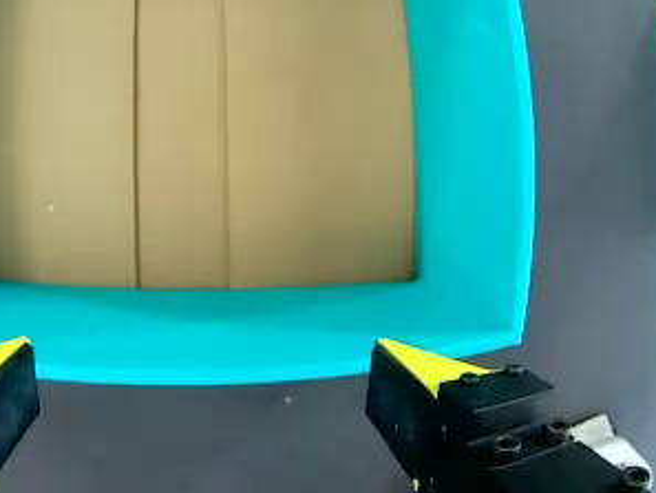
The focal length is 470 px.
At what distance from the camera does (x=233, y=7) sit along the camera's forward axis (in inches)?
11.89

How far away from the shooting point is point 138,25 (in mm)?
285

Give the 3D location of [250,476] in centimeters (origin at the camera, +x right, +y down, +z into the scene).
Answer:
(-5.6, 20.5, 37.7)

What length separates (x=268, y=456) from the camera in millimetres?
377

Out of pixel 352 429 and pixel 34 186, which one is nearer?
pixel 34 186

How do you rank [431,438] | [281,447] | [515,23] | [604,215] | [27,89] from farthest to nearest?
[604,215] → [281,447] → [27,89] → [515,23] → [431,438]

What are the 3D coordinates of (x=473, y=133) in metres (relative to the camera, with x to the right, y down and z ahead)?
(0.094, -0.066, 0.279)

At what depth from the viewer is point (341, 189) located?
34.7 centimetres

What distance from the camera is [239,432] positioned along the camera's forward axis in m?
0.365

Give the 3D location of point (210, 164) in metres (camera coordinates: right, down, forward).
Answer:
(-0.082, -0.057, 0.318)

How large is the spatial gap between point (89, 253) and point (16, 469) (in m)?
0.231

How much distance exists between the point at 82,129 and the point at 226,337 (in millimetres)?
180

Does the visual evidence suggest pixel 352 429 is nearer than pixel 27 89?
No

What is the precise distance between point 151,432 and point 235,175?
0.221 meters

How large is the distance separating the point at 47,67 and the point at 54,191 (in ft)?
0.304

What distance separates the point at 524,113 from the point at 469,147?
60mm

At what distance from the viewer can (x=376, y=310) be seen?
0.299m

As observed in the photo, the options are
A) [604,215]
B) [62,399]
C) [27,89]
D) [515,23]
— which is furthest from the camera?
[604,215]

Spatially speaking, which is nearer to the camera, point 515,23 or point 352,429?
point 515,23

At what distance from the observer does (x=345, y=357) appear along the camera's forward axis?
229mm

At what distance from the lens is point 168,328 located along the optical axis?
25.4 centimetres

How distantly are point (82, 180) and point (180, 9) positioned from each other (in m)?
0.144

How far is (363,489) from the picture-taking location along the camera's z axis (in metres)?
0.411
